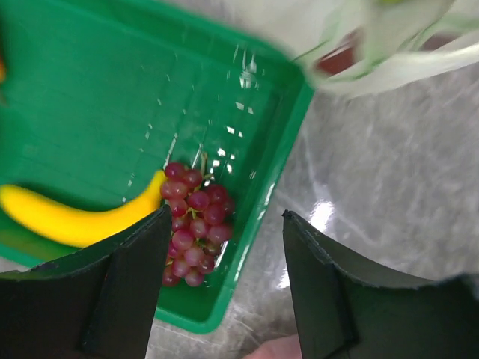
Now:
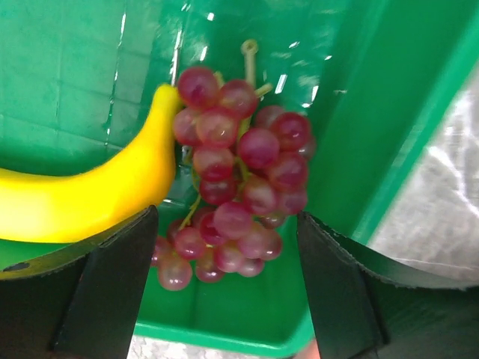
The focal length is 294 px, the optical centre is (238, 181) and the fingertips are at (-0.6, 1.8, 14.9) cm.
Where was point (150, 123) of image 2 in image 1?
[149, 187]
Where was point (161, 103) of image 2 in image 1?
[156, 178]
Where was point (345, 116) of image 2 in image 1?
[253, 194]
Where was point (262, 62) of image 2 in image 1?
[209, 163]
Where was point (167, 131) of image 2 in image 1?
[157, 192]
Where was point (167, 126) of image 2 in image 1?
[157, 190]
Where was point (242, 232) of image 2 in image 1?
[186, 246]
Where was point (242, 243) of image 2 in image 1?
[186, 253]
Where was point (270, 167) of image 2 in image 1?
[203, 211]
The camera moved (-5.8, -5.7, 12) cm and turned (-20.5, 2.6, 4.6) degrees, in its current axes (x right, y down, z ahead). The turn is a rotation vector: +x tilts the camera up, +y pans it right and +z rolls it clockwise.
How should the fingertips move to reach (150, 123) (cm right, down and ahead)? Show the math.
Match in image 1: (149, 187)
Lens distortion: small
Without the rotation = (149, 187) rotated by (20.5, -2.6, -4.6) degrees = (125, 86)
Parallax in y = 86 - 123 = -37 px
Pixels from centre = 86 - 181 = -95 px
Depth = (focal length · move down - pixels from centre · move ahead) / parallax = (294 · (-5.7) - (-95) · 12) / (-37) = (-1675.8 - (-1140)) / (-37) = -535.8 / (-37) = 14.5 cm
Right of the camera = (x - centre x) · depth / focal length = (150 - 238) · 14.5 / 294 = -4.3 cm
Down from the camera = (y - centre y) · depth / focal length = (123 - 181) · 14.5 / 294 = -2.9 cm
Offset = (right, down, depth) - fingertips = (-4.3, -2.9, 14.5) - (-0.6, 1.8, 14.9) = (-3.7, -4.7, -0.4) cm
Would the fingertips close on that exact spot? no
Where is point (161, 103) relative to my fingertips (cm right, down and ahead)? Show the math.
Match in image 1: (156, 178)
Lens distortion: small
Without the rotation = (156, 178) rotated by (20.5, -2.6, -4.6) degrees = (131, 75)
Parallax in x = 131 - 161 = -30 px
Pixels from centre = 131 - 238 = -107 px
Depth = (focal length · move right - pixels from centre · move ahead) / parallax = (294 · (-5.8) - (-107) · 12) / (-30) = (-1705.2 - (-1284)) / (-30) = -421.2 / (-30) = 14.0 cm
Right of the camera = (x - centre x) · depth / focal length = (161 - 238) · 14.0 / 294 = -3.7 cm
Down from the camera = (y - centre y) · depth / focal length = (103 - 181) · 14.0 / 294 = -3.7 cm
Offset = (right, down, depth) - fingertips = (-3.7, -3.7, 14.0) - (-0.6, 1.8, 14.9) = (-3.1, -5.5, -0.9) cm
Would the fingertips close on that exact spot? no
